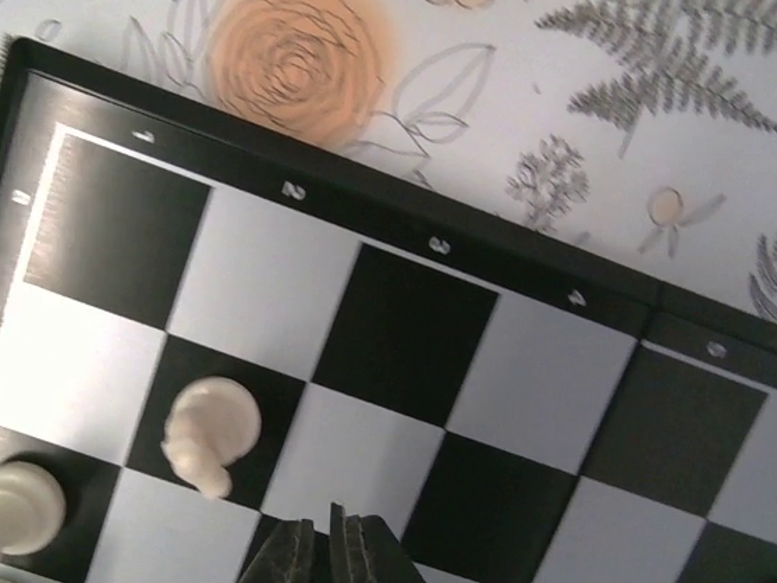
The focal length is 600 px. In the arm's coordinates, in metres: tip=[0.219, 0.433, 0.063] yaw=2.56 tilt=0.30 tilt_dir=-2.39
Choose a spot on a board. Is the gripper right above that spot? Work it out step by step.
Board: at (614, 466)
Where the gripper would land: (326, 469)
Error right in the image ≈ 0.065 m
Error up in the image ≈ -0.002 m
Image right, in the arm's axes = (cos(yaw), sin(yaw)) = (cos(2.56), sin(2.56)) = (-0.836, 0.549)
Image up, in the arm's axes = (-sin(yaw), cos(yaw)) = (-0.549, -0.836)
Move = error right * image right + error up * image up = 0.065 * (-0.836, 0.549) + (-0.002) * (-0.549, -0.836) = (-0.053, 0.037) m
Target = tip + move = (0.219, 0.433) + (-0.053, 0.037) = (0.166, 0.470) m
Distance to move = sqrt((-0.053)^2 + 0.037^2) = 0.065 m
Lined up (within 0.02 m)? 0.065 >= 0.02, so no
